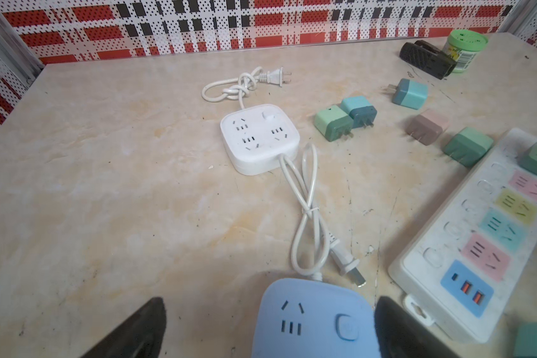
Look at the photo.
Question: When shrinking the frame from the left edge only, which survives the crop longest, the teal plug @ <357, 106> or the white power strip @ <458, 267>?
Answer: the white power strip

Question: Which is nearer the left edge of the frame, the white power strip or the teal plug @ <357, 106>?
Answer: the teal plug

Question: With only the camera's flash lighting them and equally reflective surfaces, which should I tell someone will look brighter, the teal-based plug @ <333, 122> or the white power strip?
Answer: the white power strip

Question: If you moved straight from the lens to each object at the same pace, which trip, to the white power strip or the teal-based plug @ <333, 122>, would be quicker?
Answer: the white power strip

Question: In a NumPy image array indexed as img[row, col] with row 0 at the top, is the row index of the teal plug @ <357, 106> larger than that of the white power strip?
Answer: no

